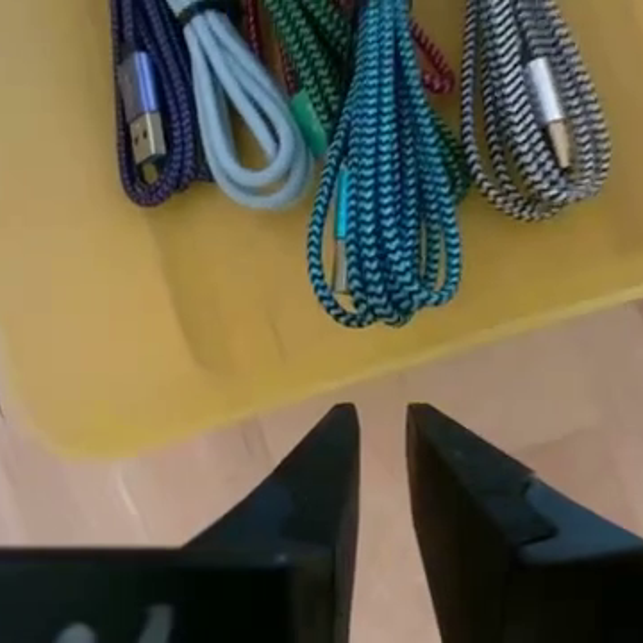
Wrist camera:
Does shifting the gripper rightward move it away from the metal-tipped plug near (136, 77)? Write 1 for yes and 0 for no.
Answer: 1
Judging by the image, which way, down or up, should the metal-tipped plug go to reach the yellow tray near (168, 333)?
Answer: Down
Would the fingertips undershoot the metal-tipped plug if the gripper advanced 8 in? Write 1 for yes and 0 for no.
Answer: 0
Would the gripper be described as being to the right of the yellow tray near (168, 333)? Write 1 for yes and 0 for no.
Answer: 1
